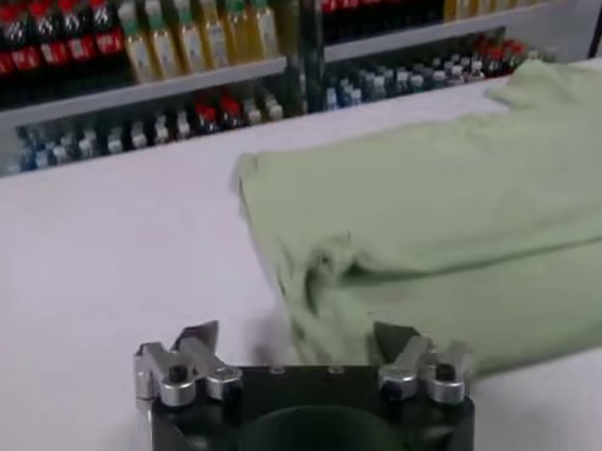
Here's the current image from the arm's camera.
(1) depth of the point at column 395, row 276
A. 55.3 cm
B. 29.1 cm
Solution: B. 29.1 cm
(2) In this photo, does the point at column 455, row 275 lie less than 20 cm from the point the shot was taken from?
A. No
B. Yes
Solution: A. No
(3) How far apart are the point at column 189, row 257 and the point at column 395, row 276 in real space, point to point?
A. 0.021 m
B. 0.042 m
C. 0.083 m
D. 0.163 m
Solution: D. 0.163 m
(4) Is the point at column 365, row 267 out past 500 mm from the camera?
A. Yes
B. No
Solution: B. No
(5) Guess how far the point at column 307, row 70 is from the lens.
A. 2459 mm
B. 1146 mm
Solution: B. 1146 mm
